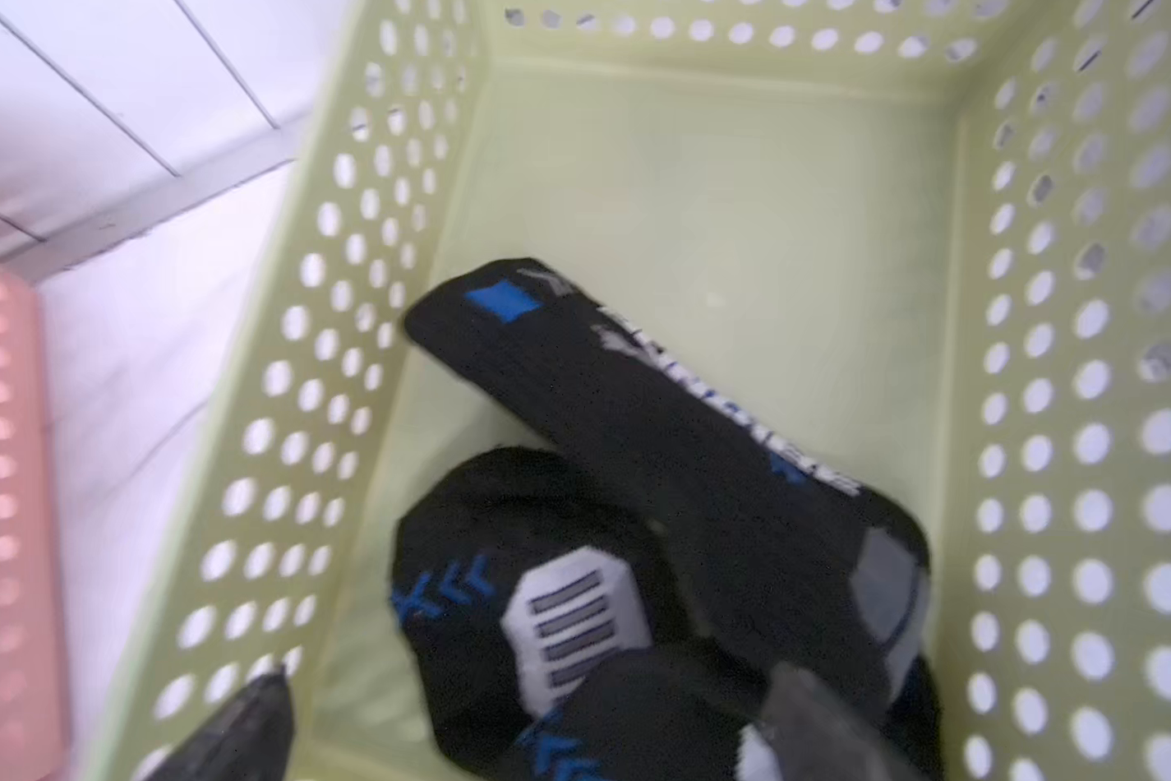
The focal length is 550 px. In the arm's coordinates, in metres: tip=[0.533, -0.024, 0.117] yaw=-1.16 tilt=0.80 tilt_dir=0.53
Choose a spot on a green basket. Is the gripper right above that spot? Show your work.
Green basket: pixel (1075, 376)
Where the gripper would land: (560, 659)
Offset right in the image ≈ 0.131 m
Offset up in the image ≈ 0.065 m
Image right, in the arm's axes = (cos(yaw), sin(yaw)) = (cos(-1.16), sin(-1.16)) = (0.399, -0.917)
Image up, in the arm's axes = (-sin(yaw), cos(yaw)) = (0.917, 0.399)
Move = offset right · image right + offset up · image up = 0.131 · (0.399, -0.917) + 0.065 · (0.917, 0.399) = (0.112, -0.094) m
Target = tip + move = (0.533, -0.024) + (0.112, -0.094) = (0.645, -0.118) m
Length of the move = √(0.112² + (-0.094)²) = 0.146 m
Lined up (within 0.02 m)? 0.146 ≥ 0.02, so no
